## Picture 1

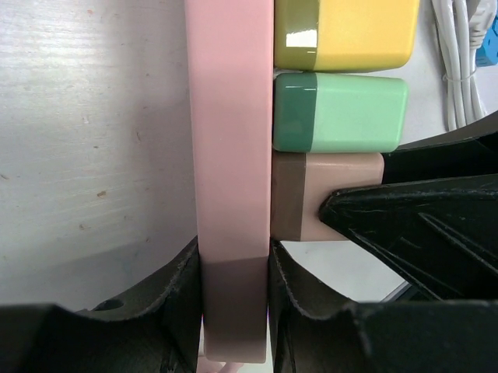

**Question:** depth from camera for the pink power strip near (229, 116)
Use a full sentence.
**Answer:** The distance between the lens and the pink power strip near (229, 116) is 97 mm.

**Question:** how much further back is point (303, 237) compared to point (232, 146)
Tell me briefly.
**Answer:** The range offset of point (303, 237) beyond point (232, 146) is 26 mm.

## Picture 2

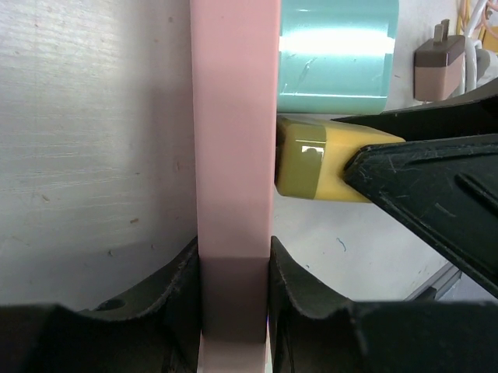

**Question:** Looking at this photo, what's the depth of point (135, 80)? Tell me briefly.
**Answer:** Along the camera's viewing axis, point (135, 80) is 111 mm out.

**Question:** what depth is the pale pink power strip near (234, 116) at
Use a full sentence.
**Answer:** Looking through the camera, the pale pink power strip near (234, 116) is about 94 mm away.

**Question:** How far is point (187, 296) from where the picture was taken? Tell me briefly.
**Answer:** From the lens, point (187, 296) is about 79 mm away.

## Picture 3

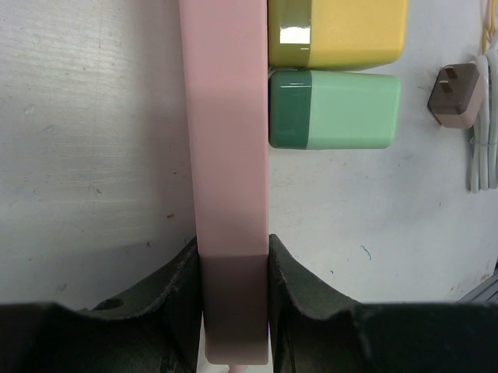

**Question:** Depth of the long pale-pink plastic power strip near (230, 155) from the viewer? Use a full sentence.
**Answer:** Along the camera's viewing axis, the long pale-pink plastic power strip near (230, 155) is 103 mm out.

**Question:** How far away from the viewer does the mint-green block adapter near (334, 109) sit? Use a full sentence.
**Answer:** In camera coordinates, the mint-green block adapter near (334, 109) has a depth of 101 mm.

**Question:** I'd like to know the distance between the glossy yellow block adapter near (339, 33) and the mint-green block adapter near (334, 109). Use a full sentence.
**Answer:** The actual distance between the glossy yellow block adapter near (339, 33) and the mint-green block adapter near (334, 109) is close to 24 mm.

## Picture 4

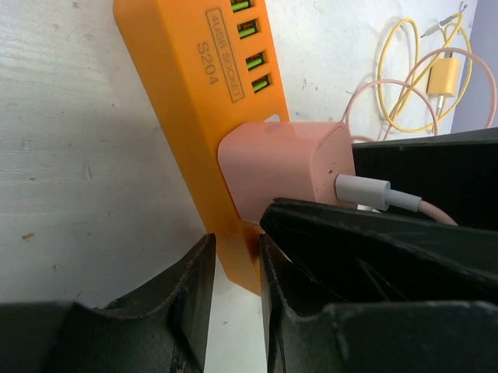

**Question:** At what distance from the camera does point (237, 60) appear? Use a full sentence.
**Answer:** From where the picture was taken, point (237, 60) is about 116 mm away.

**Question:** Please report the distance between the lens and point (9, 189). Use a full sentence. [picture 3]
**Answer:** Relative to the camera, point (9, 189) sits at a depth of 101 mm.

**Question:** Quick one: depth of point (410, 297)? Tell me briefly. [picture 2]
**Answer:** The range from the camera to point (410, 297) is 424 mm.

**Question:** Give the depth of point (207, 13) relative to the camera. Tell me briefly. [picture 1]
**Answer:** From the lens, point (207, 13) is about 88 mm away.

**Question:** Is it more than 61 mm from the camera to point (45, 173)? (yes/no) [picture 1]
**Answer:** Yes

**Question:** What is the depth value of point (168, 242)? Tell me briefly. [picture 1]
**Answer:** In camera coordinates, point (168, 242) has a depth of 153 mm.

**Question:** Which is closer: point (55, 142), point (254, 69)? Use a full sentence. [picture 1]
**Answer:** From the camera's viewpoint, the closer of point (55, 142) and point (254, 69) is point (254, 69).

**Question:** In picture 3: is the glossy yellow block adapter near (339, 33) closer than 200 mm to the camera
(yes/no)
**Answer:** Yes

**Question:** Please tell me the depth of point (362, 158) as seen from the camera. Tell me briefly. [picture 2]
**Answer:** The camera is separated from point (362, 158) by 99 mm.

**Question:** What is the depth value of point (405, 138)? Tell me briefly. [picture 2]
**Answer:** Looking through the camera, point (405, 138) is about 145 mm away.

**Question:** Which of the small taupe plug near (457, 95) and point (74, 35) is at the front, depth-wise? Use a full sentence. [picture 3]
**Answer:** The nearer to the camera, of the small taupe plug near (457, 95) and point (74, 35), is point (74, 35).

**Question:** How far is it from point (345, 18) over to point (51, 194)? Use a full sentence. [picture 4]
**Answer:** Point (51, 194) lies at a distance from point (345, 18) of about 222 mm.

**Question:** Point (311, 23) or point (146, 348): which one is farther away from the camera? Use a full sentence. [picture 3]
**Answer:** Between point (311, 23) and point (146, 348), the greater distance from the camera belongs to point (311, 23).

